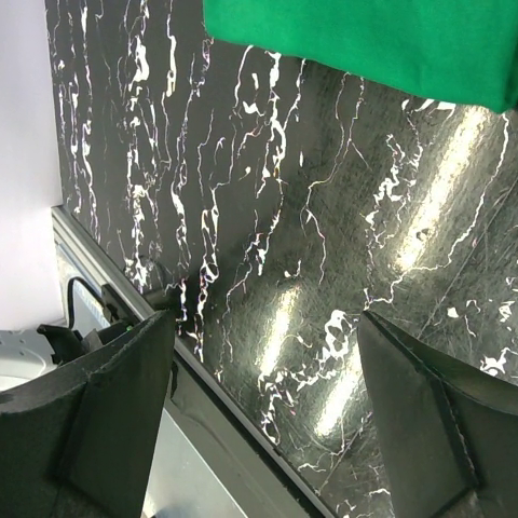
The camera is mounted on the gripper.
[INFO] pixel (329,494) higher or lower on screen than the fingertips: lower
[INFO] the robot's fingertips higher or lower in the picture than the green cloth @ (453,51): lower
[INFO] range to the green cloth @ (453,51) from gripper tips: 0.150 m
